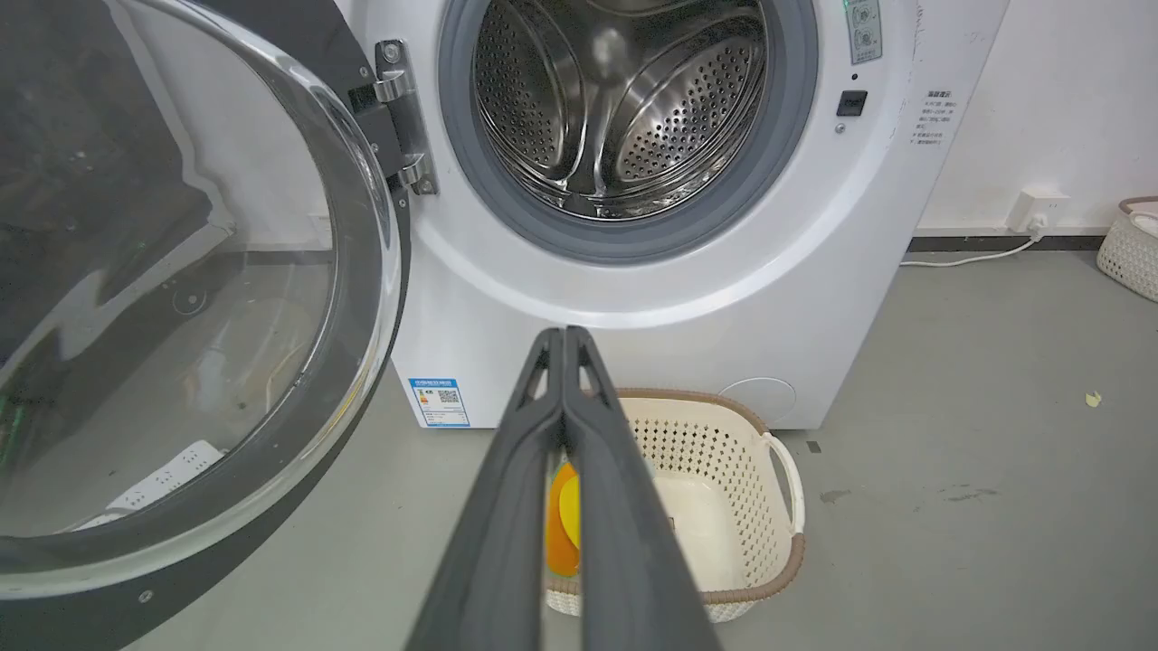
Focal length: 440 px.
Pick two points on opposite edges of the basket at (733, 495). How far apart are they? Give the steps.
Actual span ≈ 23.3 cm
Opposite edges: (690, 392), (774, 594)
Apparent span = √((774 - 690)² + (594 - 392)²) = 219 px
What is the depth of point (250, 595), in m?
0.544
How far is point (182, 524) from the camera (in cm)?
23.0
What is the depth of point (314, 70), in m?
0.302
